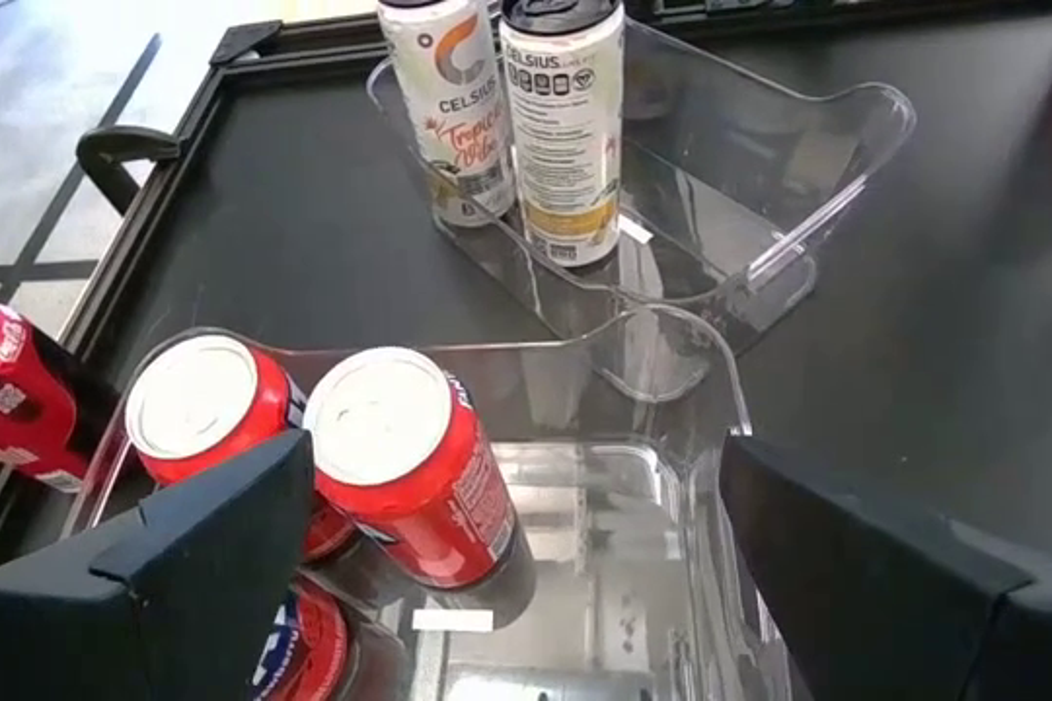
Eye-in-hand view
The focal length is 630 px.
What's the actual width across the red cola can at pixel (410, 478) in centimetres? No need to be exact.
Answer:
About 6 cm, judging by the image.
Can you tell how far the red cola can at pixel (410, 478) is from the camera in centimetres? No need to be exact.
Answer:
Approximately 21 cm.
